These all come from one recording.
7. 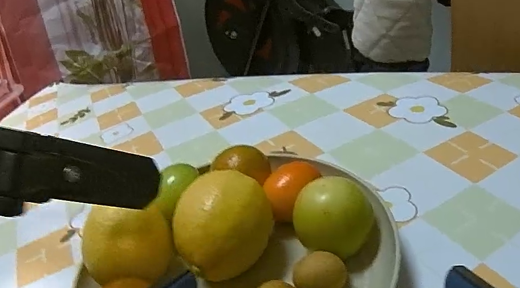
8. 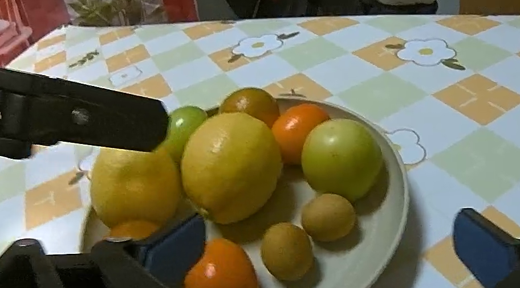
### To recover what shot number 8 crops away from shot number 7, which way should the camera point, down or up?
up

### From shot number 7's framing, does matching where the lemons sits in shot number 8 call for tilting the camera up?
no

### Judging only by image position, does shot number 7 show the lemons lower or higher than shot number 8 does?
lower

